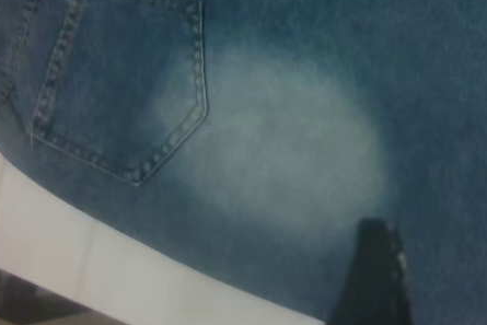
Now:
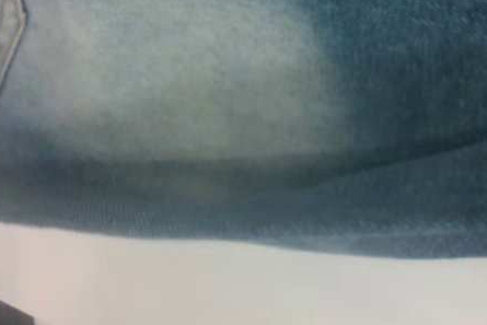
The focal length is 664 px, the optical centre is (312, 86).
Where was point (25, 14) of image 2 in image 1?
[206, 114]
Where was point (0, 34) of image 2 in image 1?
[184, 123]
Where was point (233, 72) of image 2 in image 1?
[332, 163]
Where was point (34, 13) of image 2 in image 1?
[211, 115]
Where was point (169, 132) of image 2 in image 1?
[279, 195]
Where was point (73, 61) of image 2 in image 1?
[230, 145]
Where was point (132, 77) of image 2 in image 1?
[267, 158]
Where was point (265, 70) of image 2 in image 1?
[351, 164]
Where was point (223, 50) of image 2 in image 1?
[329, 150]
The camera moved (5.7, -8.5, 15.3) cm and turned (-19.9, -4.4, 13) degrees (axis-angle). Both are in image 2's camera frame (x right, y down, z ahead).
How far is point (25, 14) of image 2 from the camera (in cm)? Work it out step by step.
Same point in image 1: (206, 114)
Lens distortion: small
With the camera's turn undone = (206, 114) rotated by (19.9, 4.4, -13) degrees = (237, -102)
Disparity in x = 237 - 25 = 212 px
Pixels from centre = 237 - 312 = -75 px
Depth = (focal length · move right - pixels from centre · move ahead) / disparity = (664 · 5.7 - (-75) · 15.3) / 212 = (3784.8 - (-1147.5)) / 212 = 4932.3 / 212 = 23.3 cm
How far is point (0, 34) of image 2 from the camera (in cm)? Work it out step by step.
Same point in image 1: (184, 123)
Lens distortion: small
With the camera's turn undone = (184, 123) rotated by (19.9, 4.4, -13) degrees = (218, -87)
Disparity in x = 218 - 0 = 218 px
Pixels from centre = 218 - 312 = -94 px
Depth = (focal length · move right - pixels from centre · move ahead) / disparity = (664 · 5.7 - (-94) · 15.3) / 218 = (3784.8 - (-1438.2)) / 218 = 5223 / 218 = 24.0 cm
